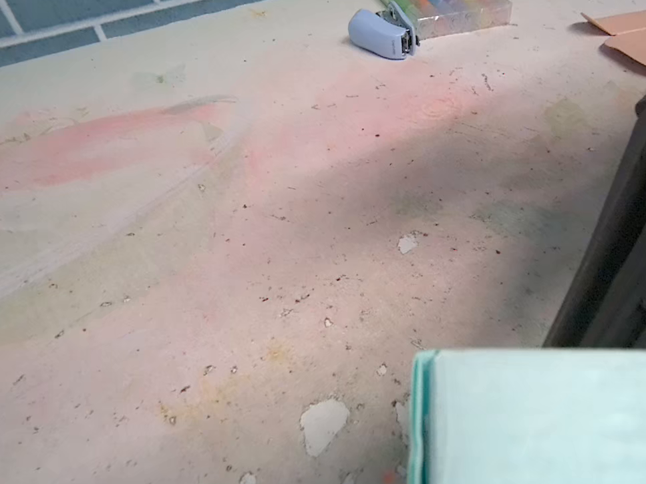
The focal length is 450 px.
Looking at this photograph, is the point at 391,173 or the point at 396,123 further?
the point at 396,123

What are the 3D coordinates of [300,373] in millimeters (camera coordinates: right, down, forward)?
(-8, 53, 196)

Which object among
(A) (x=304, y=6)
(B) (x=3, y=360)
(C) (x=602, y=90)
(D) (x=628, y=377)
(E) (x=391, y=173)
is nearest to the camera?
(D) (x=628, y=377)

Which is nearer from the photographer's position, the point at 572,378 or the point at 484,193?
the point at 572,378

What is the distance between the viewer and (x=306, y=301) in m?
0.225

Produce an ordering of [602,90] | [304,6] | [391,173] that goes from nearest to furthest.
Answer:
[391,173], [602,90], [304,6]

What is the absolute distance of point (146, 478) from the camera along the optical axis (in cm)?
17.9

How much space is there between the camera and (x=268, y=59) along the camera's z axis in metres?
0.439

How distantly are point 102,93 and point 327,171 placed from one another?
0.227 metres

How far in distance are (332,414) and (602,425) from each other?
137mm

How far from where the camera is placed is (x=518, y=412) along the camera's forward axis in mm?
58

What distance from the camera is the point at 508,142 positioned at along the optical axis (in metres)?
0.292

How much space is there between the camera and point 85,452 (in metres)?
0.193

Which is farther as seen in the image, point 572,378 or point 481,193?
point 481,193

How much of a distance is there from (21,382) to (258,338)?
9.9 centimetres

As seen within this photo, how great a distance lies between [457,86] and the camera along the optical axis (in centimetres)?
35.6

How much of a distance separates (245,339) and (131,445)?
5.6 centimetres

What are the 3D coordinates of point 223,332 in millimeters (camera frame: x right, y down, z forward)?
(-43, 40, 221)

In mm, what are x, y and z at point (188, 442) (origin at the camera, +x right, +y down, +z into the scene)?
(-49, 73, 186)

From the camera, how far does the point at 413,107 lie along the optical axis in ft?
1.125

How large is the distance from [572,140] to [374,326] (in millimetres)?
194

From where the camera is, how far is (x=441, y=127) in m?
0.317

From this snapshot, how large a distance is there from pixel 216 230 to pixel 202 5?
388 millimetres
